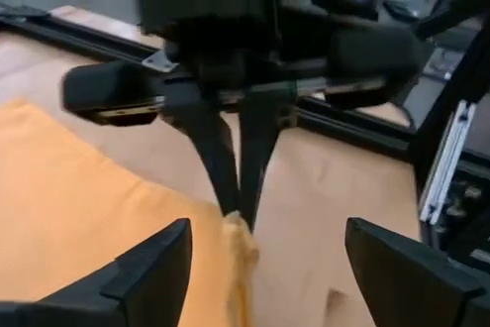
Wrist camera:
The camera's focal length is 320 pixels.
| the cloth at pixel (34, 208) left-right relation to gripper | left |
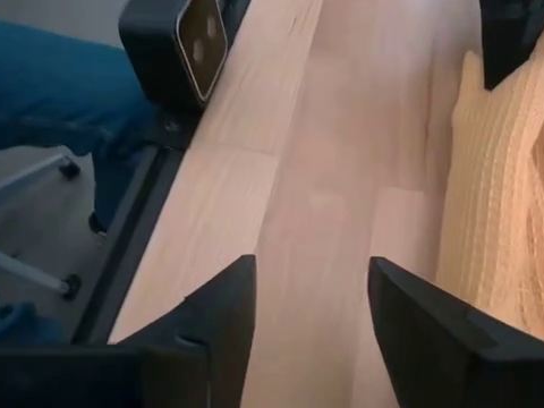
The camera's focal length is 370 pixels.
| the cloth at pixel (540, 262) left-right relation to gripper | right |
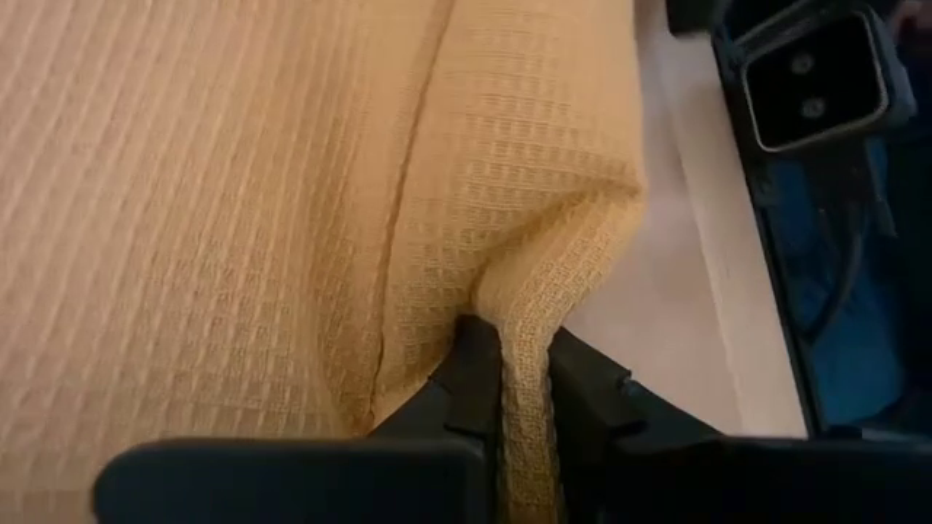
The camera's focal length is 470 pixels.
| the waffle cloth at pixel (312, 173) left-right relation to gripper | left |
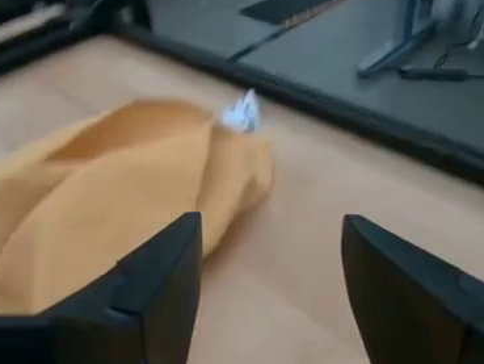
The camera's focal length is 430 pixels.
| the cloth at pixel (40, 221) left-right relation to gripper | left |
